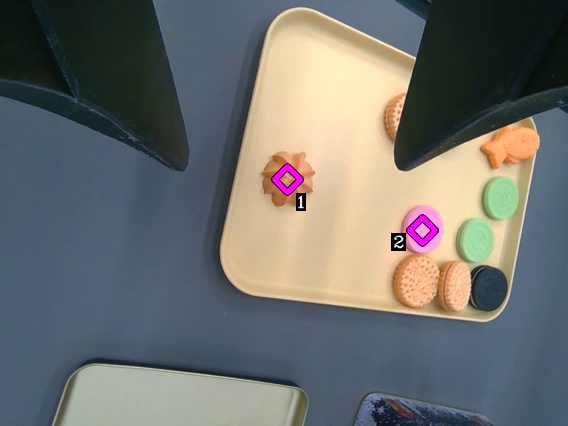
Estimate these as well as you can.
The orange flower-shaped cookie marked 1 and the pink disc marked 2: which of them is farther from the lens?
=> pink disc
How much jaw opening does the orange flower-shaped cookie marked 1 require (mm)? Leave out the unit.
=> 39
